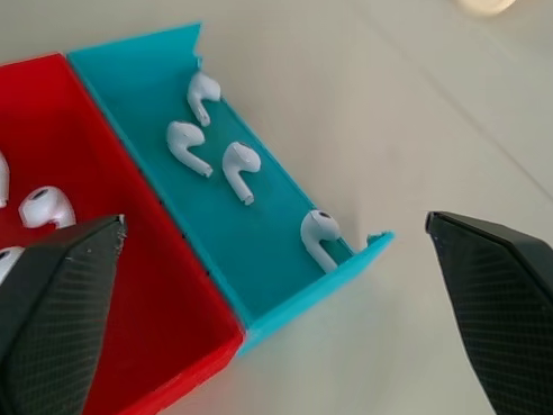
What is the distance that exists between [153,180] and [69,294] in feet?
0.48

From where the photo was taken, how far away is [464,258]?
8.9cm

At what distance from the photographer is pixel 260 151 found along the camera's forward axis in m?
0.28

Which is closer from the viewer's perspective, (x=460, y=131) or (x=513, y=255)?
(x=513, y=255)

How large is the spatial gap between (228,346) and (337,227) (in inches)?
3.94

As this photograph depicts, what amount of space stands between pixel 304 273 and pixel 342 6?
0.28 m

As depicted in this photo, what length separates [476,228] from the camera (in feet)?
0.28

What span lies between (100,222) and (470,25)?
1.473 feet

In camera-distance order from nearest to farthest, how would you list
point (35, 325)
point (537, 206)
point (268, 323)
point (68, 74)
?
1. point (35, 325)
2. point (268, 323)
3. point (68, 74)
4. point (537, 206)

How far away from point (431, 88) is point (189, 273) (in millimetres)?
265

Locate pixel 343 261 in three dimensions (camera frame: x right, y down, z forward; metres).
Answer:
(0.036, 0.029, 0.247)

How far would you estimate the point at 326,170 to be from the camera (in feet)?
0.94

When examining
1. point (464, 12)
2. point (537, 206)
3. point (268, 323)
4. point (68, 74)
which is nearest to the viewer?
point (268, 323)

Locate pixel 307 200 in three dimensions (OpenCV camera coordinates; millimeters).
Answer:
(18, -4, 266)

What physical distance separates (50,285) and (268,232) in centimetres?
18.6

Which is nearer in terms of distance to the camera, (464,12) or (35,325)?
(35,325)

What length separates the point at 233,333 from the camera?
177mm

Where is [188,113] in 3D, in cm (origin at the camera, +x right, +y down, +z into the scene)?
(-5.7, -6.1, 28.5)

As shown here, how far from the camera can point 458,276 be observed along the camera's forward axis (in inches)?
3.61

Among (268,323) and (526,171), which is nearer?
(268,323)

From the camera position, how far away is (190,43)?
289mm

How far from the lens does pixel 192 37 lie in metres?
0.29

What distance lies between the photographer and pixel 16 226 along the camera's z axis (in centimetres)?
21.8
